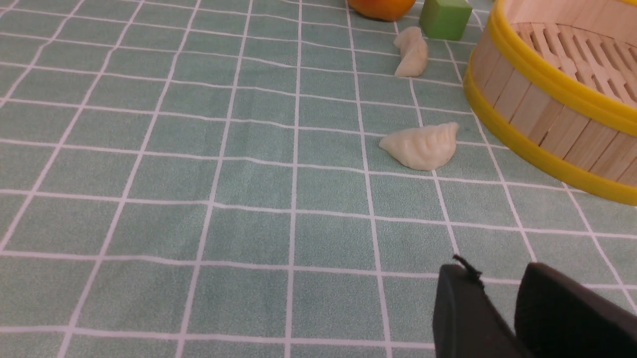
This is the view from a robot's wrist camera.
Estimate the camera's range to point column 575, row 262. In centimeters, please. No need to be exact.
28cm
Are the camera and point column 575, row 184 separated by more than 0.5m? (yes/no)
no
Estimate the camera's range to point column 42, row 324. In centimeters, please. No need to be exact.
20cm
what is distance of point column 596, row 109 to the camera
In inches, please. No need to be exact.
11in
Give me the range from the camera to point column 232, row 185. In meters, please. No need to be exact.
0.28m
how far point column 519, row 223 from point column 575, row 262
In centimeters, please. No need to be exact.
4cm
